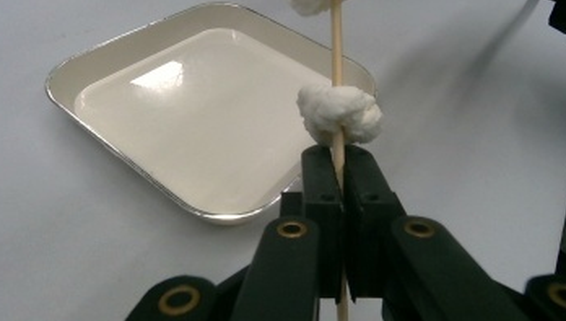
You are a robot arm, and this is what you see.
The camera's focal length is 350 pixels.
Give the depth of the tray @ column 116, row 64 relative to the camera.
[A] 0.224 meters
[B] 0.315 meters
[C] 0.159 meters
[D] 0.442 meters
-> A
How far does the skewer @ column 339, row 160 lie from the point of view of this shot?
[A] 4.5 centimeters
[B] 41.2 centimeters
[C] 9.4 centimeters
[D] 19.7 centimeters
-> C
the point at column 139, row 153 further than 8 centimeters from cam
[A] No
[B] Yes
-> B
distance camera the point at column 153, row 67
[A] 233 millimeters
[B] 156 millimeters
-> A
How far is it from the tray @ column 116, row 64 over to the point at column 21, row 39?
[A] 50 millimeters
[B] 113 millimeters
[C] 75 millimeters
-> C
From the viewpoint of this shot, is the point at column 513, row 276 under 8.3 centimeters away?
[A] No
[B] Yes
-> A
